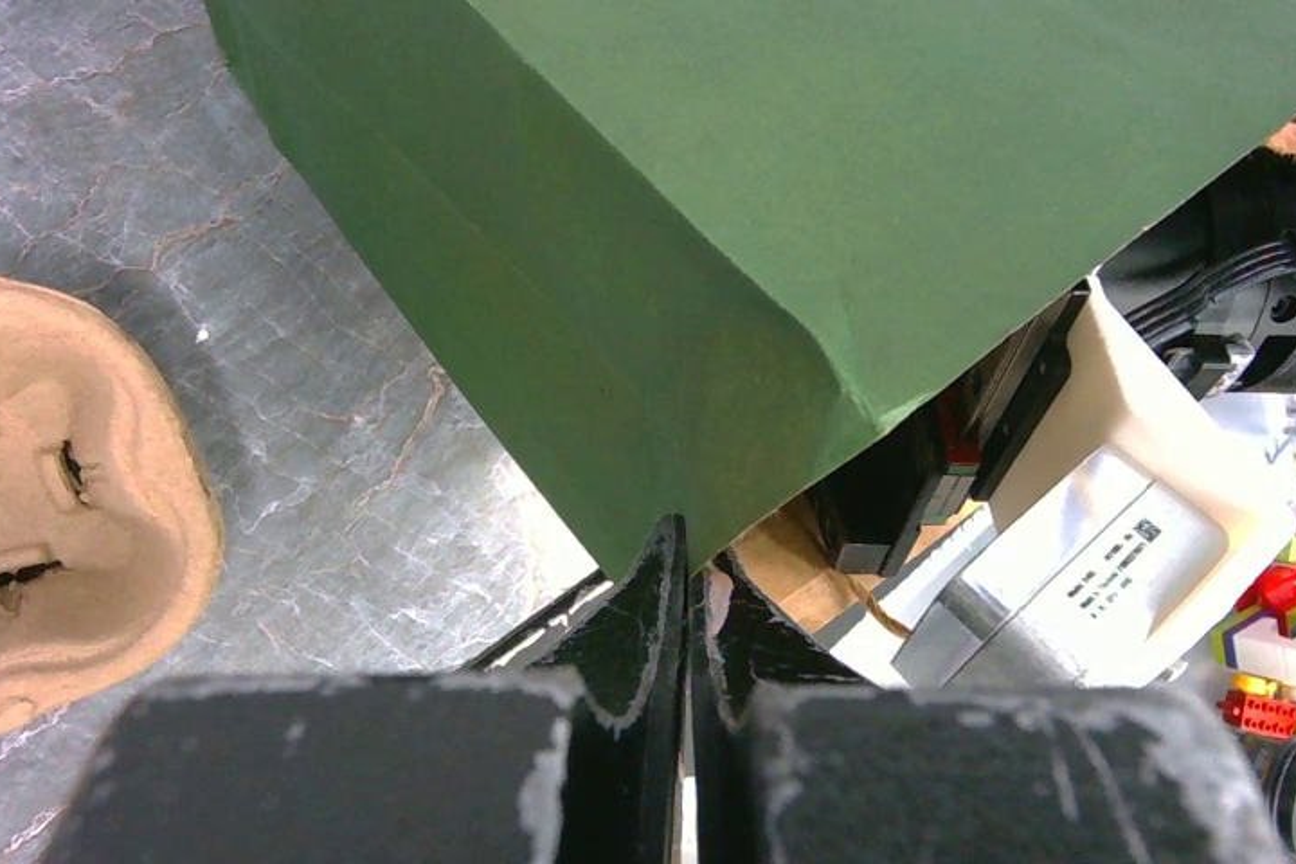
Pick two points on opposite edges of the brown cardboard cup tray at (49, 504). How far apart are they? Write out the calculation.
Physical size ~ 10.1 cm
Edge pixels: (72, 297), (72, 701)
Size in the image = 701 - 297 = 404 px
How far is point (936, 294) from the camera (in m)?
0.10
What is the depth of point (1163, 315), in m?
0.17
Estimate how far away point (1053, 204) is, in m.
0.11
